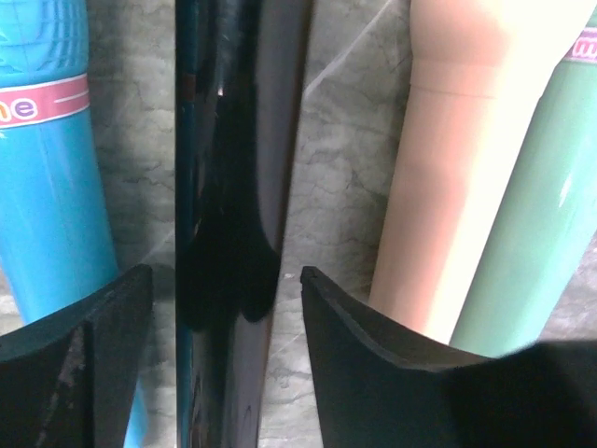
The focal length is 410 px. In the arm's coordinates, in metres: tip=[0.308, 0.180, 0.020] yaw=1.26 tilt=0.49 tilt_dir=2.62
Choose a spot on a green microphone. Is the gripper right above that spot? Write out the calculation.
Green microphone: at (556, 187)
Going straight down, the gripper lands at: (224, 273)
Gap right in the picture ≈ 0.109 m
Gap up in the picture ≈ 0.034 m
Picture right, in the arm's axes = (cos(yaw), sin(yaw)) = (cos(1.26), sin(1.26)) = (0.306, 0.952)
Picture up, in the arm's axes = (-sin(yaw), cos(yaw)) = (-0.952, 0.306)
Move = gap right × picture right + gap up × picture up = 0.109 × (0.306, 0.952) + 0.034 × (-0.952, 0.306) = (0.001, 0.114) m
Goal = tip + move = (0.308, 0.180) + (0.001, 0.114) = (0.309, 0.294) m
Distance to move = √(0.001² + 0.114²) = 0.114 m
Lined up (within 0.02 m)? 0.114 ≥ 0.02, so no
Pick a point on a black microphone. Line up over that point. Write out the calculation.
Black microphone: at (238, 187)
Going straight down, the gripper lands at: (224, 273)
Gap right in the picture ≈ 0.003 m
Gap up in the picture ≈ 0.036 m
Picture right, in the arm's axes = (cos(yaw), sin(yaw)) = (cos(1.26), sin(1.26)) = (0.306, 0.952)
Picture up, in the arm's axes = (-sin(yaw), cos(yaw)) = (-0.952, 0.306)
Move = gap right × picture right + gap up × picture up = 0.003 × (0.306, 0.952) + 0.036 × (-0.952, 0.306) = (-0.033, 0.014) m
Goal = tip + move = (0.308, 0.180) + (-0.033, 0.014) = (0.275, 0.194) m
Distance to move = √((-0.033)² + 0.014²) = 0.036 m
Lined up already (within 0.02 m)? 0.036 ≥ 0.02, so no
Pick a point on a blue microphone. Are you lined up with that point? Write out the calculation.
Blue microphone: at (25, 141)
Going straight down, the gripper lands at: (224, 273)
Gap right in the picture ≈ -0.050 m
Gap up in the picture ≈ 0.054 m
Picture right, in the arm's axes = (cos(yaw), sin(yaw)) = (cos(1.26), sin(1.26)) = (0.306, 0.952)
Picture up, in the arm's axes = (-sin(yaw), cos(yaw)) = (-0.952, 0.306)
Move = gap right × picture right + gap up × picture up = -0.050 × (0.306, 0.952) + 0.054 × (-0.952, 0.306) = (-0.067, -0.031) m
Goal = tip + move = (0.308, 0.180) + (-0.067, -0.031) = (0.241, 0.149) m
Distance to move = √((-0.067)² + (-0.031)²) = 0.074 m
Lined up (within 0.02 m)? 0.074 ≥ 0.02, so no
